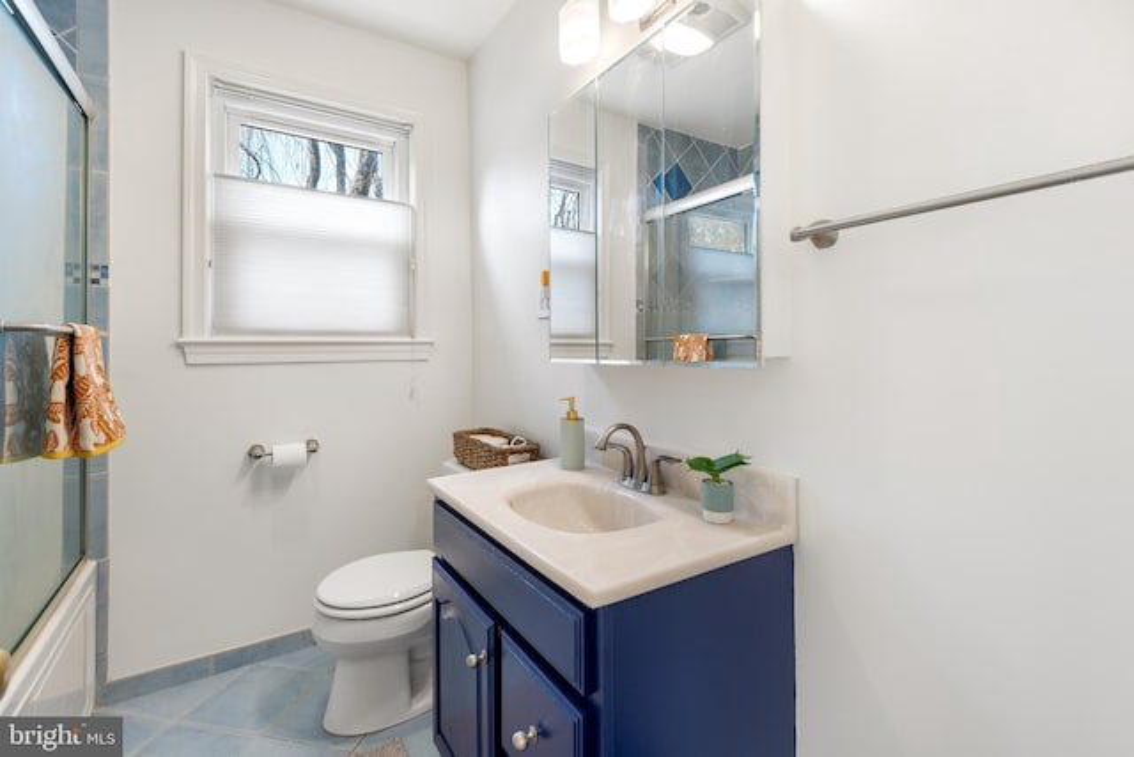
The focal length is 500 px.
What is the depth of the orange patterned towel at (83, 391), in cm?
113.1
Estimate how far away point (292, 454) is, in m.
1.873
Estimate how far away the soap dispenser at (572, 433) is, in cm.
148.0
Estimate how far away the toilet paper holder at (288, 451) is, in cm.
187.1
